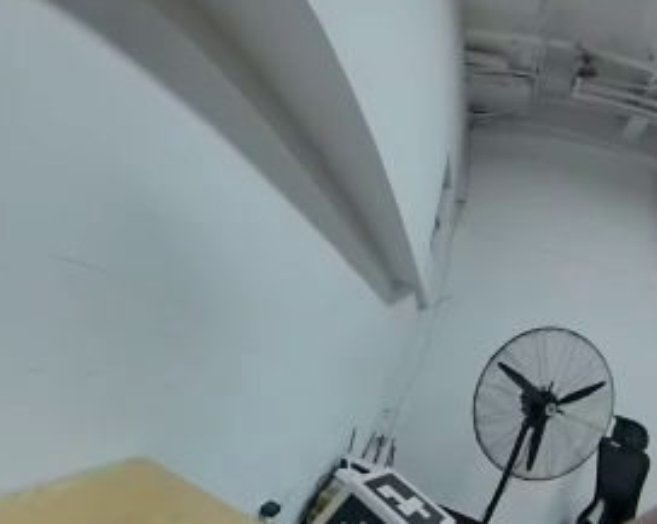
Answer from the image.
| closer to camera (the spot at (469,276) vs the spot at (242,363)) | The spot at (242,363) |
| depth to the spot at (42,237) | 0.357 m |
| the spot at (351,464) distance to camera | 1.872 m |
